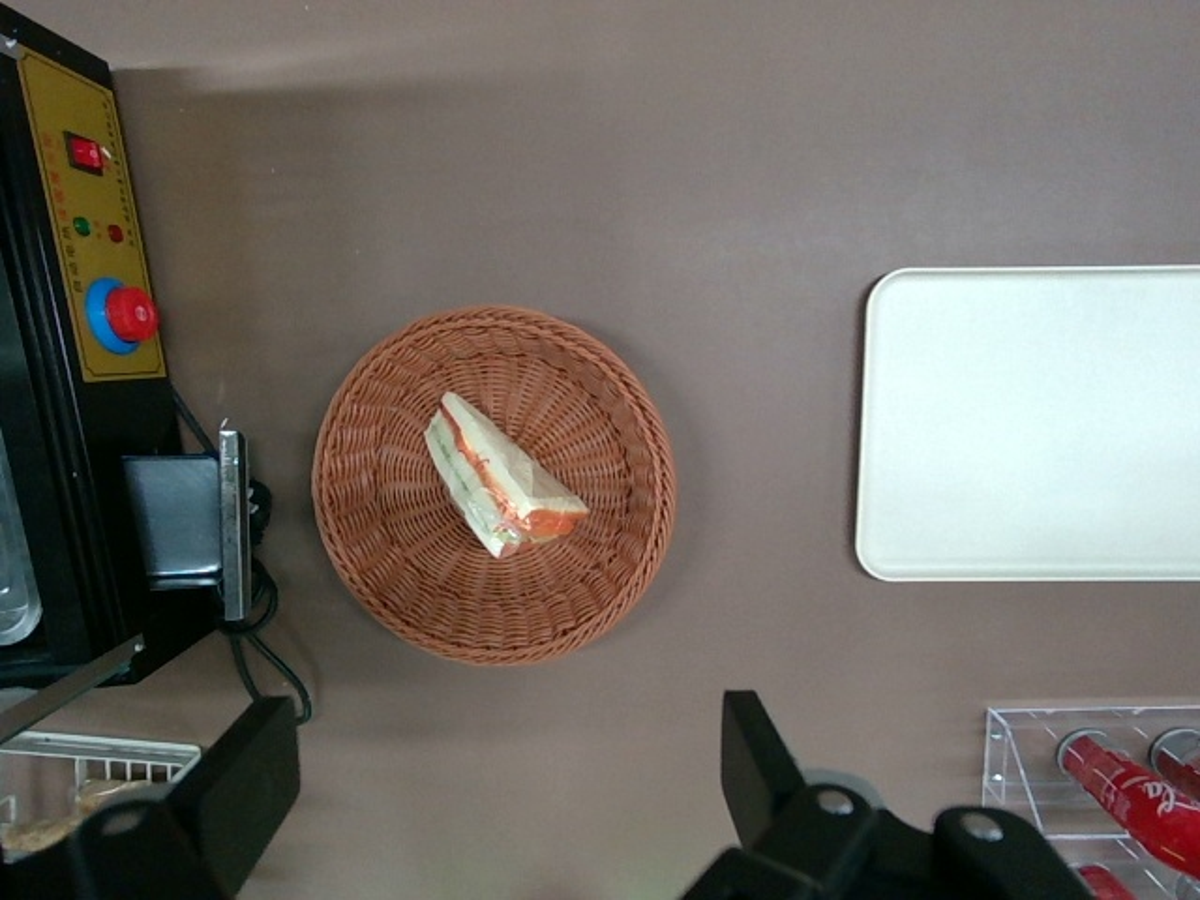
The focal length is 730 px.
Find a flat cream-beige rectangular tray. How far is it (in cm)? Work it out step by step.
Location: (1032, 420)
Edges: (1026, 269), (1026, 580)
Apparent size = 580 - 269 = 311 px
Real size ~ 26.6 cm
Depth = focal length * real size / apparent size = 730 * 26.6 / 311 = 62.4 cm
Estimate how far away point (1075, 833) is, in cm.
67.0
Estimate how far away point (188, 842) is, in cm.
9.3
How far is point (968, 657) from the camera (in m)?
0.65
